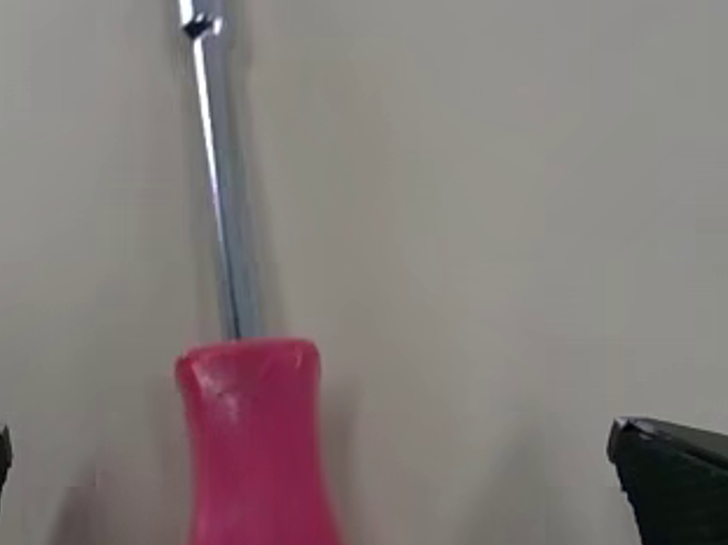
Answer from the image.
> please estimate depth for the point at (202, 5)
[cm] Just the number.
14.3
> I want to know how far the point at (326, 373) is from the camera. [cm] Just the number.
12.9
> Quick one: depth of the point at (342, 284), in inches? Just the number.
5.3
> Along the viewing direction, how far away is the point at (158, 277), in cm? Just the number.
13.1
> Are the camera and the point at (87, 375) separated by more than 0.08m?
yes
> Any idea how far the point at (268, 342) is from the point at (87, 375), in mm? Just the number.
28
